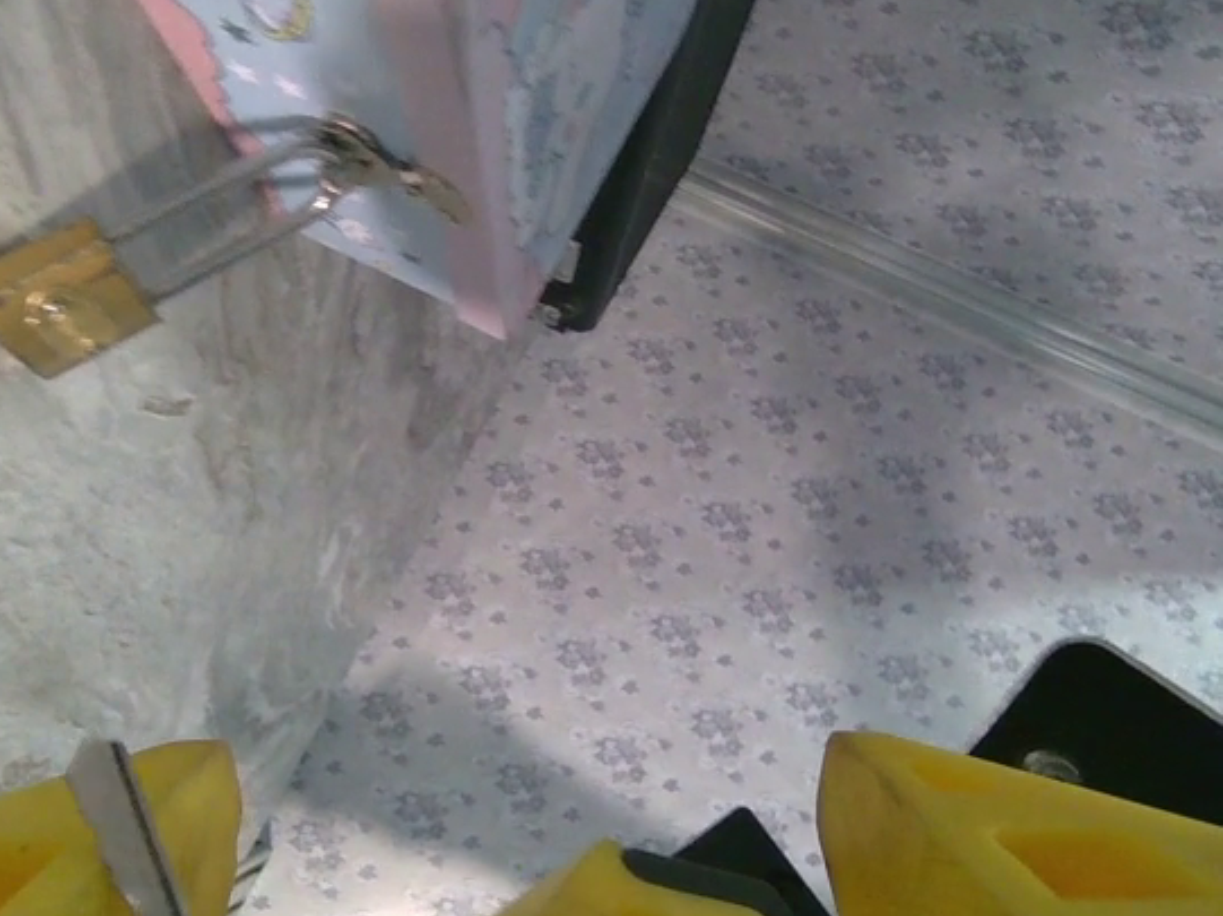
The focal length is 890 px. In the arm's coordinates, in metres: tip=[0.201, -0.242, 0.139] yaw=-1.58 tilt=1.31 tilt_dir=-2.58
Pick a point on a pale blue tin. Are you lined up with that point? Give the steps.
Pale blue tin: at (545, 44)
Spot straight below the gripper: (523, 783)
Offset right in the picture ≈ 0.106 m
Offset up in the picture ≈ -0.046 m (measured parallel to the ground, though from here the point appears above the landing spot)
Picture right, in the arm's axes = (cos(yaw), sin(yaw)) = (cos(-1.58), sin(-1.58)) = (-0.009, -1.000)
Picture up, in the arm's axes = (-sin(yaw), cos(yaw)) = (1.000, -0.009)
Move = offset right × picture right + offset up × picture up = 0.106 × (-0.009, -1.000) + (-0.046) × (1.000, -0.009) = (-0.047, -0.106) m
Goal = tip + move = (0.201, -0.242) + (-0.047, -0.106) = (0.154, -0.348) m
Length of the move = √((-0.047)² + (-0.106)²) = 0.116 m
Lined up (within 0.02 m)? 0.116 ≥ 0.02, so no
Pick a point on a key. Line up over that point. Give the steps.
Key: at (132, 867)
Spot straight below the gripper: (523, 783)
Offset right in the picture ≈ -0.016 m
Offset up in the picture ≈ 0.024 m (measured parallel to the ground, though from here the point appears below the landing spot)
Picture right, in the arm's axes = (cos(yaw), sin(yaw)) = (cos(-1.58), sin(-1.58)) = (-0.009, -1.000)
Picture up, in the arm's axes = (-sin(yaw), cos(yaw)) = (1.000, -0.009)
Move = offset right × picture right + offset up × picture up = -0.016 × (-0.009, -1.000) + 0.024 × (1.000, -0.009) = (0.024, 0.016) m
Goal = tip + move = (0.201, -0.242) + (0.024, 0.016) = (0.225, -0.226) m
Length of the move = √(0.024² + 0.016²) = 0.029 m
Lined up to begin with (within 0.02 m)? 0.029 ≥ 0.02, so no
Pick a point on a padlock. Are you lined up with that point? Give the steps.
Padlock: at (62, 297)
Spot straight below the gripper: (523, 783)
Offset right in the picture ≈ 0.028 m (measured parallel to the ground, though from here the point appears left of the landing spot)
Offset up in the picture ≈ -0.052 m (measured parallel to the ground, though from here the point appears above the landing spot)
Picture right, in the arm's axes = (cos(yaw), sin(yaw)) = (cos(-1.58), sin(-1.58)) = (-0.009, -1.000)
Picture up, in the arm's axes = (-sin(yaw), cos(yaw)) = (1.000, -0.009)
Move = offset right × picture right + offset up × picture up = 0.028 × (-0.009, -1.000) + (-0.052) × (1.000, -0.009) = (-0.052, -0.028) m
Goal = tip + move = (0.201, -0.242) + (-0.052, -0.028) = (0.149, -0.270) m
Length of the move = √((-0.052)² + (-0.028)²) = 0.059 m
Lined up (within 0.02 m)? 0.059 ≥ 0.02, so no
